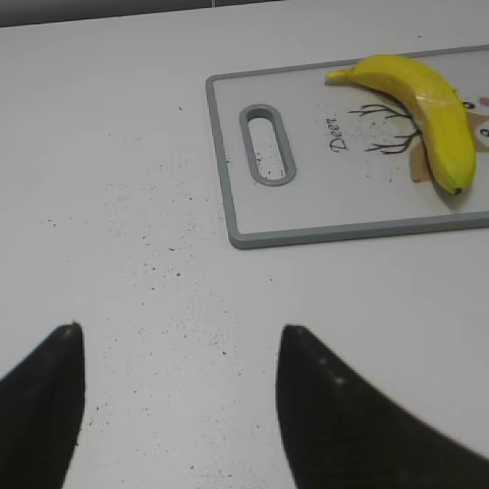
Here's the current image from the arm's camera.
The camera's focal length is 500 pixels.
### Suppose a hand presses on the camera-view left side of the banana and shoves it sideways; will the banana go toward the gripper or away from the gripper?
away from the gripper

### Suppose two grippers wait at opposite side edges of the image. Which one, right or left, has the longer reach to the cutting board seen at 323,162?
left

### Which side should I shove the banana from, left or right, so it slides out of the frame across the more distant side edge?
right

